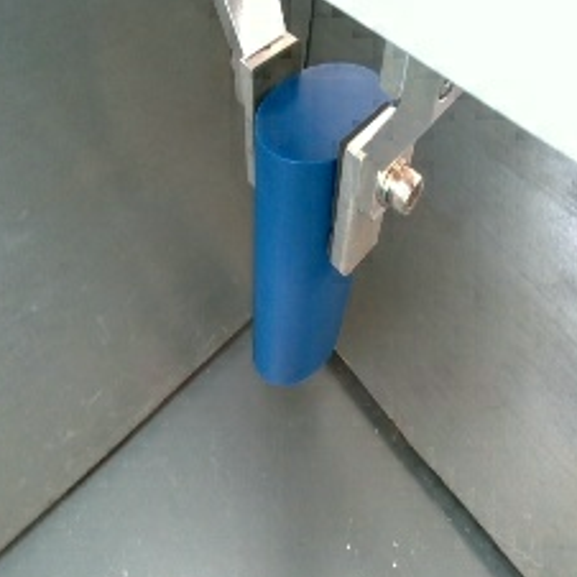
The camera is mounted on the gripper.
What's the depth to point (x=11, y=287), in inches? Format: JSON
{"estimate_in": 7.3}
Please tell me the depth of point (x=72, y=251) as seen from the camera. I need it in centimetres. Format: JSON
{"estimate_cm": 19.9}
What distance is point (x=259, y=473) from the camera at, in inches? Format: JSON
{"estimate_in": 8.8}
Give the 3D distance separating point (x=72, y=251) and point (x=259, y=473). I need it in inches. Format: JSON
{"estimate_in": 5.2}
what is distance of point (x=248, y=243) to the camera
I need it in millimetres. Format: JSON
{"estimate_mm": 254}
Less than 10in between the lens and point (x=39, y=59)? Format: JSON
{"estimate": true}
